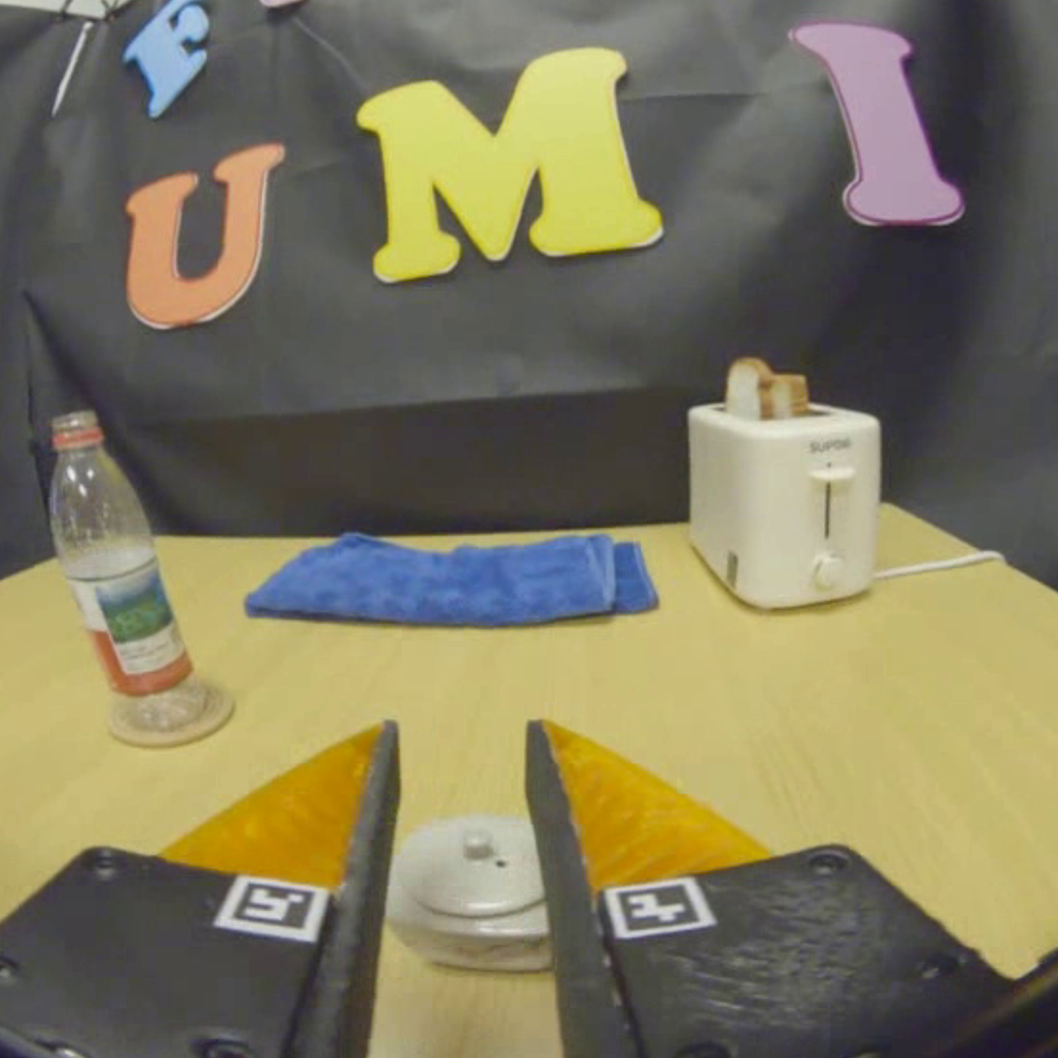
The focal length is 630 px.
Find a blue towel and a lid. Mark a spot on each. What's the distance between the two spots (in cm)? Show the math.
Blue towel: at (454, 582), depth: about 55.2 cm
Lid: at (471, 881), depth: about 15.3 cm
Difference in the image plane: about 4.4 cm
Depth difference = 55.2 - 15.3 = 39.9 cm
Straight-line distance = sqrt(difference in the image plane^2 + depth difference^2) = sqrt(4.4^2 + 39.9^2) = 40.1 cm
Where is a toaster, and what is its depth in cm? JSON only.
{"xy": [779, 498], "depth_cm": 41.5}
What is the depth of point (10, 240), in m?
0.763
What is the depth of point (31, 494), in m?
0.811
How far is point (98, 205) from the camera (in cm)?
75.4
